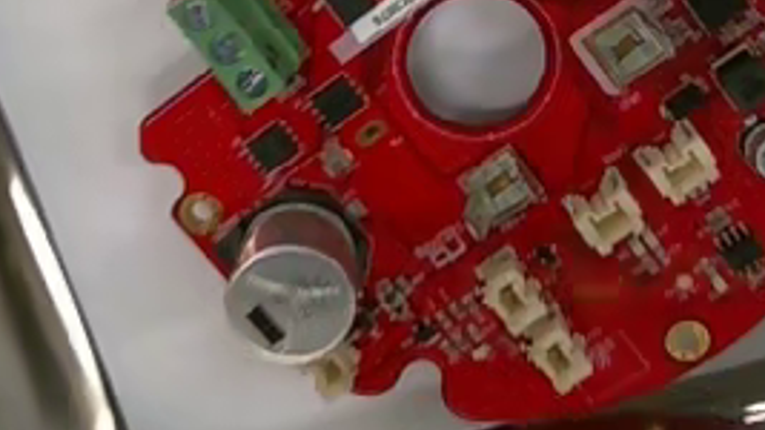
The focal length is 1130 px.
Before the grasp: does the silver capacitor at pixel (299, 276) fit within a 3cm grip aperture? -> Yes
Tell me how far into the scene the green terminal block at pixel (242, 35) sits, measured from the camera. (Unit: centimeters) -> Depth: 13.5cm.
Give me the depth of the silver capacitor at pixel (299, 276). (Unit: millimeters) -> About 136mm.
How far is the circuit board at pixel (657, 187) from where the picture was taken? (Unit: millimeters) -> Approximately 141mm.
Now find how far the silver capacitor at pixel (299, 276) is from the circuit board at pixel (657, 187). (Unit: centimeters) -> It comes to 4.6cm.
